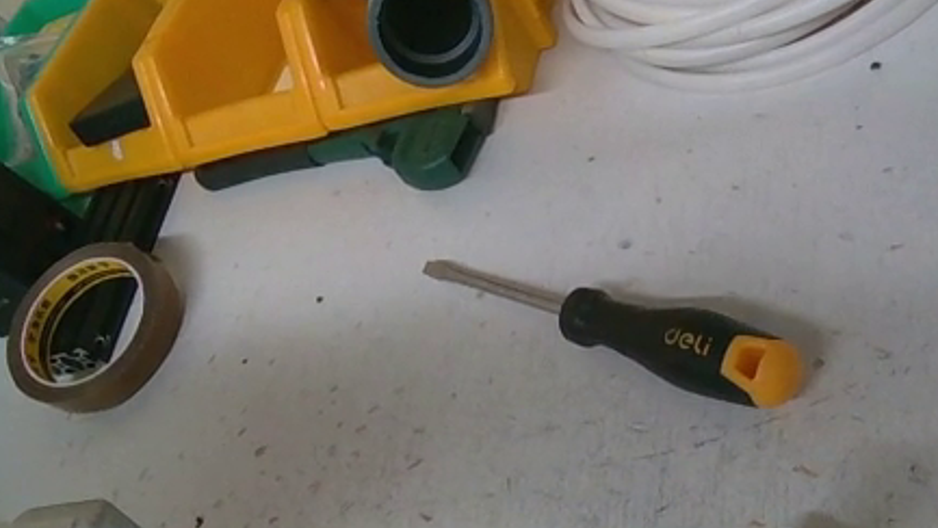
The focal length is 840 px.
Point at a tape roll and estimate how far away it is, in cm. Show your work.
Position in the image: (105, 388)
Opposite edges: (45, 401), (144, 254)
Size in pixels = sqrt((144 - 45)^2 + (401 - 254)^2) = 177 px
Actual size: about 9.6 cm
Depth = focal length * actual size / size in pixels = 840 * 9.6 / 177 = 45.6 cm
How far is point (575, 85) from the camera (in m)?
0.428
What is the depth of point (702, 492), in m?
0.286
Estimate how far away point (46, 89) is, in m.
0.554
